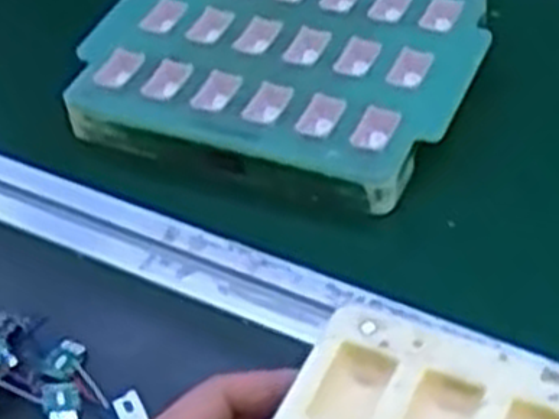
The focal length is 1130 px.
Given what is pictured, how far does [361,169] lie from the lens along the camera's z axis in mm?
597

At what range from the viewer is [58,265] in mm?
580

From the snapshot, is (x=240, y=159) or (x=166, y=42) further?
(x=166, y=42)

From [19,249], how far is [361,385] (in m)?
0.253

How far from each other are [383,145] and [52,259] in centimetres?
18.5

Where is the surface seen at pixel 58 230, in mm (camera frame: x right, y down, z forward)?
(-117, 11, 607)

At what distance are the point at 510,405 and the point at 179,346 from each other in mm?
196

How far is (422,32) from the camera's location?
26.34 inches

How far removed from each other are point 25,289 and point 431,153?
0.231 metres

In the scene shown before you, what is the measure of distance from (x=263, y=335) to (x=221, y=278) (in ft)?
0.149

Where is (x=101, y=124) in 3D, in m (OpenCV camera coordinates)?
(-0.101, -0.048, 0.649)

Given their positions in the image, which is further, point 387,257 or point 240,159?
point 387,257

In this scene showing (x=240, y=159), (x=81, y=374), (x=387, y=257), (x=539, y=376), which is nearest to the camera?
(x=539, y=376)

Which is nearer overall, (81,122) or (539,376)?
(539,376)

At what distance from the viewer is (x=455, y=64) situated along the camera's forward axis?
644mm

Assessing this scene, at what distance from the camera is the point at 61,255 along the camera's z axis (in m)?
0.585

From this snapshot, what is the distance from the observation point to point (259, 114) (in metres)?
0.633

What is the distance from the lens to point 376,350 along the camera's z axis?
404 millimetres

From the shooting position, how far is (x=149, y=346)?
53.6 cm

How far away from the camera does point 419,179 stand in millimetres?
635

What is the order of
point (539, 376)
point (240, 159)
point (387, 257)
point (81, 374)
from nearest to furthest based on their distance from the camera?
point (539, 376)
point (81, 374)
point (240, 159)
point (387, 257)

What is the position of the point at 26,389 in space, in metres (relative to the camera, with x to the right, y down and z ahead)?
(-0.115, 0.082, 0.520)

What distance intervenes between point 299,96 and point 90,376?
0.203 metres
